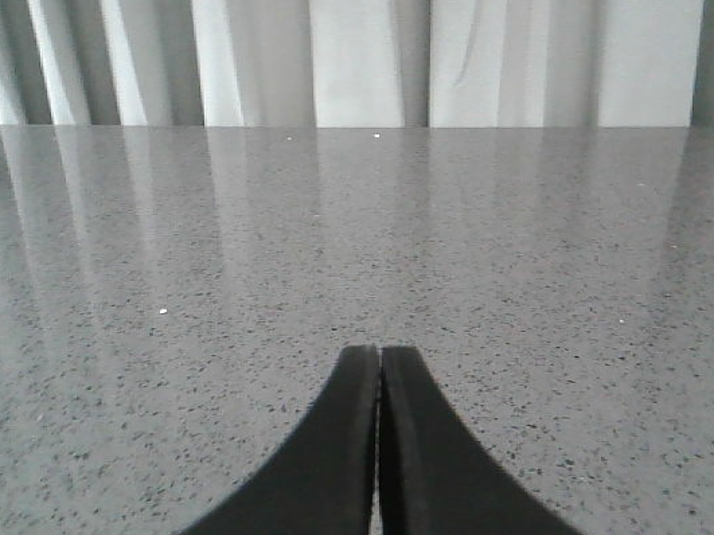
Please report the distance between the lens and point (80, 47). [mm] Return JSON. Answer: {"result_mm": 778}
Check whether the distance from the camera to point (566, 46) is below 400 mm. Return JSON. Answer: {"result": false}
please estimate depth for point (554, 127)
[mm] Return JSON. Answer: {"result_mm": 708}
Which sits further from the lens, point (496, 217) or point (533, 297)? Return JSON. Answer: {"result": "point (496, 217)"}
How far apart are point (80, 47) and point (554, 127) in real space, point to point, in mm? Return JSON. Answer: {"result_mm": 552}
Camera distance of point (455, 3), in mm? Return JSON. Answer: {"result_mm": 671}
